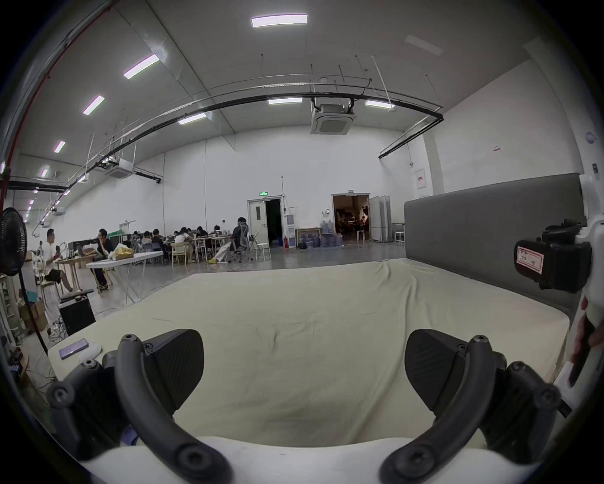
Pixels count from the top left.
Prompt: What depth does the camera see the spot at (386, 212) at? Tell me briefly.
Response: 6.19 metres from the camera.

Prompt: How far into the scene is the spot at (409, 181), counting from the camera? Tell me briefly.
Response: Depth: 7.00 metres.

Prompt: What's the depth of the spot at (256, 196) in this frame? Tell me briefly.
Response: Approximately 7.01 metres.

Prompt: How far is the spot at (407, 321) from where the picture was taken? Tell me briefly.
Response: Estimated at 0.51 metres.

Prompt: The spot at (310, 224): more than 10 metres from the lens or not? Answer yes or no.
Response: No

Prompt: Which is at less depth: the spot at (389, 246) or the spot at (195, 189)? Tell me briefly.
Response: The spot at (389, 246), by the look of it.

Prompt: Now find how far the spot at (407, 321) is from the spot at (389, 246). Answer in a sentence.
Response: They're about 5.56 metres apart.

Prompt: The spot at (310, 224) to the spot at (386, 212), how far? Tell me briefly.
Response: Somewhere around 3.00 metres.

